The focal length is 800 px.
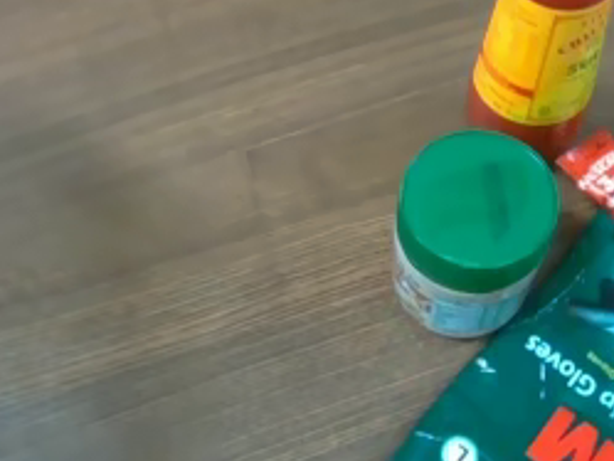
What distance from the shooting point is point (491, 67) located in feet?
1.209

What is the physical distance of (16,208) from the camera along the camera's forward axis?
17.20 inches

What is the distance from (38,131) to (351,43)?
18.4cm

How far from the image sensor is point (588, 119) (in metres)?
0.434

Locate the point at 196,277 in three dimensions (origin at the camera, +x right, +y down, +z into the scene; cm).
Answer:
(-5.5, 2.4, 40.9)

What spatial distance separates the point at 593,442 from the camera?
33.9cm

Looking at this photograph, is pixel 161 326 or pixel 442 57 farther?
pixel 442 57

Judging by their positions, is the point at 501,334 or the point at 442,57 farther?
the point at 442,57

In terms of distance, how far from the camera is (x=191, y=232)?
1.381 feet

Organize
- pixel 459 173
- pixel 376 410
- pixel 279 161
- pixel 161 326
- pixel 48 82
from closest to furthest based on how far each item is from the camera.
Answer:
pixel 459 173 → pixel 376 410 → pixel 161 326 → pixel 279 161 → pixel 48 82

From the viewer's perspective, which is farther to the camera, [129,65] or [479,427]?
[129,65]

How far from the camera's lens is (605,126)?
431mm

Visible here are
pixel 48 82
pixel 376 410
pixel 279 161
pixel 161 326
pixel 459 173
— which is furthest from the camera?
pixel 48 82

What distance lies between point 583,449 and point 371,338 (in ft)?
0.360

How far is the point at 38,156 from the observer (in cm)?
45.1

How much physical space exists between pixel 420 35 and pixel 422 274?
193mm

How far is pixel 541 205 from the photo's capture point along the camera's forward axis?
1.041 feet

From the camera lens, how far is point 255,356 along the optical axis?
1.269 ft

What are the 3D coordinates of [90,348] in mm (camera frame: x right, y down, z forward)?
(-103, 57, 396)

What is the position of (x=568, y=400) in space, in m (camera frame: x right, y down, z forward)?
(0.118, 0.076, 0.349)

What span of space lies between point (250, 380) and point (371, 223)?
102 millimetres

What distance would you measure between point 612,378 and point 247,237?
0.192 m

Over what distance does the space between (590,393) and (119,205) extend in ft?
0.837
